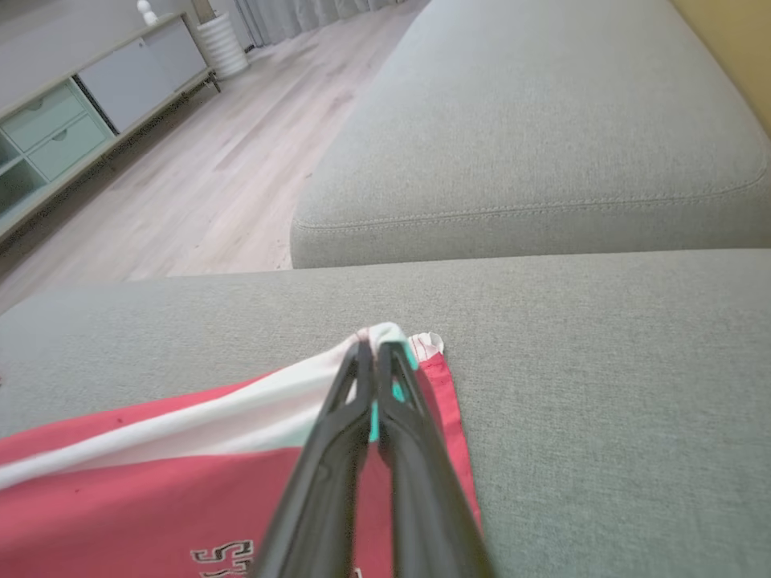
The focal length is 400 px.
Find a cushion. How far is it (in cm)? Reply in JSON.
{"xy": [553, 133], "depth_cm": 42.8}
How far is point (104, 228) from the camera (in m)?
1.68
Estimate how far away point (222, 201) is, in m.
1.49
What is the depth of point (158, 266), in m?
1.30
